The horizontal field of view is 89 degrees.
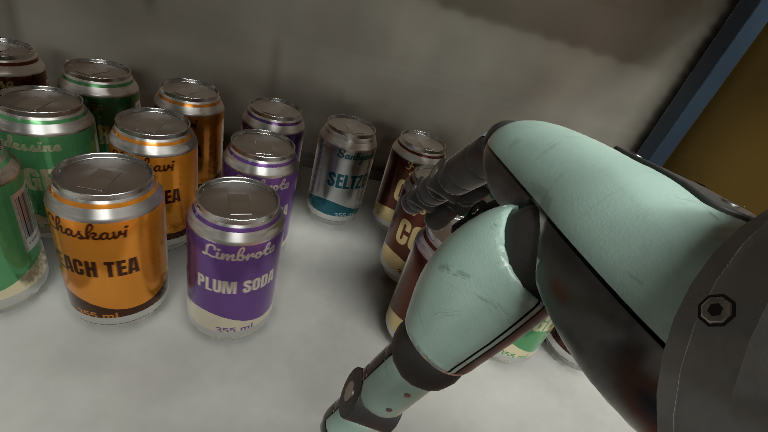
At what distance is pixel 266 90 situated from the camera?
53.4cm

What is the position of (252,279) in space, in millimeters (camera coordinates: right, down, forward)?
(-93, 45, 277)

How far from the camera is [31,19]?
464mm

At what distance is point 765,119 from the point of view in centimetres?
49.9

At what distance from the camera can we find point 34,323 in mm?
285

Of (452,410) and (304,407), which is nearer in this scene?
(304,407)

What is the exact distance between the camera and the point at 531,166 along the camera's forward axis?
0.096 meters

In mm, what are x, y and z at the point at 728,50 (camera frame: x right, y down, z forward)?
(451, -217, 512)

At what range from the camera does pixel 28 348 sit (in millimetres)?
270

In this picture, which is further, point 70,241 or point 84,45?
point 84,45

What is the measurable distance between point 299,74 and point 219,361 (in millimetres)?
378

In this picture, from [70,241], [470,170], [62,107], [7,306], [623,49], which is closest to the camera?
[470,170]

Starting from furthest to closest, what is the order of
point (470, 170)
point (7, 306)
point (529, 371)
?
point (529, 371), point (7, 306), point (470, 170)

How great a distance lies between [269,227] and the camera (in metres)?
0.266

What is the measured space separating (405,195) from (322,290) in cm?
20.5

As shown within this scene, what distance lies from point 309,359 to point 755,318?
315 millimetres

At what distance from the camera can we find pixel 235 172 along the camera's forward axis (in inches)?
12.91

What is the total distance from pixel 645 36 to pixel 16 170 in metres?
0.696

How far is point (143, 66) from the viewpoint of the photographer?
1.653 ft

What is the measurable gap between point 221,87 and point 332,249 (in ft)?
0.914

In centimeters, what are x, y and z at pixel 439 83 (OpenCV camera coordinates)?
(7.8, -18.6, 54.9)

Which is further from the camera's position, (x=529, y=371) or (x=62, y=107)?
(x=529, y=371)

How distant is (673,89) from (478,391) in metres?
0.548
